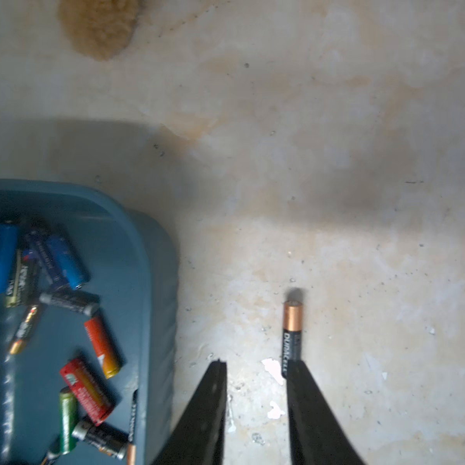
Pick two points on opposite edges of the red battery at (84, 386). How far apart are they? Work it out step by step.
Real size ≈ 4.7 cm
Edge pixels: (68, 363), (106, 417)
Size in pixels = √((106 − 68)² + (417 − 363)²) = 66 px
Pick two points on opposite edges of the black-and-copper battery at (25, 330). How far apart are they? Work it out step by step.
Real size ≈ 4.1 cm
Edge pixels: (14, 354), (38, 303)
Size in pixels = √((38 − 14)² + (354 − 303)²) = 56 px
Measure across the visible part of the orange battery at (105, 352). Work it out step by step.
Real size ≈ 4.3 cm
Edge pixels: (91, 318), (114, 375)
Size in pixels = √((114 − 91)² + (375 − 318)²) = 61 px
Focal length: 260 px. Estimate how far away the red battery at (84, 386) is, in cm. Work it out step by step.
Depth = focal length × real size ÷ size in pixels = 260 × 4.7 ÷ 66 = 18.5 cm
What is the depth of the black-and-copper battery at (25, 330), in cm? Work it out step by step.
Depth = focal length × real size ÷ size in pixels = 260 × 4.1 ÷ 56 = 19.0 cm
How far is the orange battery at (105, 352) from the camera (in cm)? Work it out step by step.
Depth = focal length × real size ÷ size in pixels = 260 × 4.3 ÷ 61 = 18.3 cm
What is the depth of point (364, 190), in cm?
18.4
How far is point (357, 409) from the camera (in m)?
0.184
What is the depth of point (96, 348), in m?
0.194
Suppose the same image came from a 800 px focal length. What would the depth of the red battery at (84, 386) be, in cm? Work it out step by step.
Depth = focal length × real size ÷ size in pixels = 800 × 4.7 ÷ 66 = 57.0 cm
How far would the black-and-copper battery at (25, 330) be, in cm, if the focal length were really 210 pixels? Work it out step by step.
Depth = focal length × real size ÷ size in pixels = 210 × 4.1 ÷ 56 = 15.4 cm
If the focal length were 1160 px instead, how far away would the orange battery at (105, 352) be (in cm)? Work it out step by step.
Depth = focal length × real size ÷ size in pixels = 1160 × 4.3 ÷ 61 = 81.8 cm
